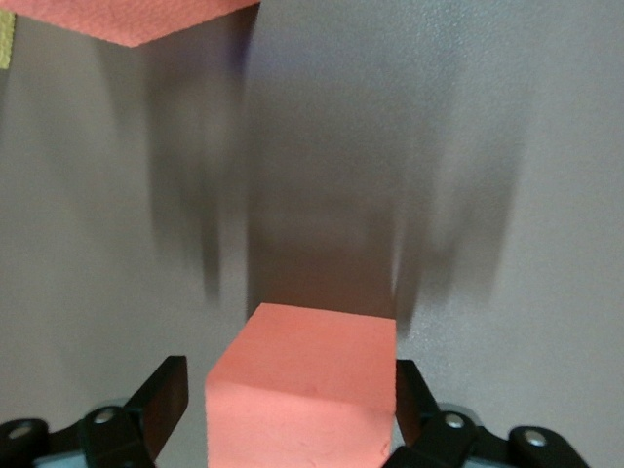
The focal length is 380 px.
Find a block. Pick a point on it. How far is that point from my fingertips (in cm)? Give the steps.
Where the fingertips would meet: at (291, 381), depth ≈ 16.4 cm
Block: at (299, 390), depth ≈ 11.8 cm
Forward = object depth − fingertip depth = 11.8 − 16.4 = -4.6 cm
Right of the fingertips ≈ 0.6 cm
Down from the fingertips ≈ -1.5 cm
Distance = √(forward² + right² + down²) = √((-4.6)² + 0.6² + (-1.5)²) = 4.9 cm
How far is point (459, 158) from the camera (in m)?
0.144
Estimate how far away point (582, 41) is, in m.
0.126
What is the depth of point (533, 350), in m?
0.159
